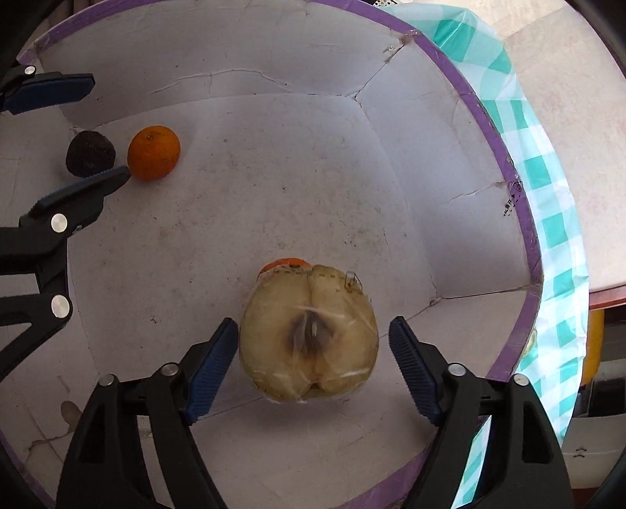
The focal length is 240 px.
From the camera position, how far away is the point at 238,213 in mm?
159

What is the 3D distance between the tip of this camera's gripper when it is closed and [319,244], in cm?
7.0

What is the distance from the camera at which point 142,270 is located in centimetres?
12.6

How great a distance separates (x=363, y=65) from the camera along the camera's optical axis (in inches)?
6.85

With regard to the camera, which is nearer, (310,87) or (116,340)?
(116,340)

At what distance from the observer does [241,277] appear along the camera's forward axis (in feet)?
0.501

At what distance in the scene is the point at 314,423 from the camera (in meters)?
0.104

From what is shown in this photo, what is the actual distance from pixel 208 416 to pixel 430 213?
249mm

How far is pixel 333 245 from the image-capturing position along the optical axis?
0.184 meters

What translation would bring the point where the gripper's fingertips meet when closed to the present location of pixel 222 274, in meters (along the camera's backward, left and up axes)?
(-0.019, 0.061, 0.027)

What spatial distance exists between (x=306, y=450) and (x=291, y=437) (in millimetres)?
14

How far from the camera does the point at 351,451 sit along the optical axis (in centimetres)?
7.7

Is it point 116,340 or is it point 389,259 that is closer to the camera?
point 116,340

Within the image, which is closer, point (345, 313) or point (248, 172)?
point (345, 313)

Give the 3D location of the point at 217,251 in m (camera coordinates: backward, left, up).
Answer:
(-0.149, 0.064, 0.006)

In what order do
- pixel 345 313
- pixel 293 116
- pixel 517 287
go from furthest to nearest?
pixel 293 116
pixel 517 287
pixel 345 313

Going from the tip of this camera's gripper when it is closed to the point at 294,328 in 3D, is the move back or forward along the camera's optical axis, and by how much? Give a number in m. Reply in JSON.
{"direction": "back", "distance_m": 0.037}

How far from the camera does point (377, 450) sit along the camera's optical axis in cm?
7.3

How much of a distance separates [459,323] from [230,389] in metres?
0.168

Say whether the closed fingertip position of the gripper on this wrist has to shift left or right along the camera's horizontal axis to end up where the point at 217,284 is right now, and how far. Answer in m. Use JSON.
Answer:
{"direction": "left", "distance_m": 0.063}

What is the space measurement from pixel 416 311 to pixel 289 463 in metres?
0.172

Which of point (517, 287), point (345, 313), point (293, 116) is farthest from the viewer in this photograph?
point (293, 116)

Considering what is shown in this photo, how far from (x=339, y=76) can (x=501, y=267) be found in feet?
0.755

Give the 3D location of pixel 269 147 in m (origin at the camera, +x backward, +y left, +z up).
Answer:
(-0.177, 0.037, 0.091)

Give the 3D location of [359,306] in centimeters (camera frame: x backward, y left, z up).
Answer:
(-10.2, -1.9, -2.0)

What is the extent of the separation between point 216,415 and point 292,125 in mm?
236

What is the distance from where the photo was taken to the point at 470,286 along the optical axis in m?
0.183
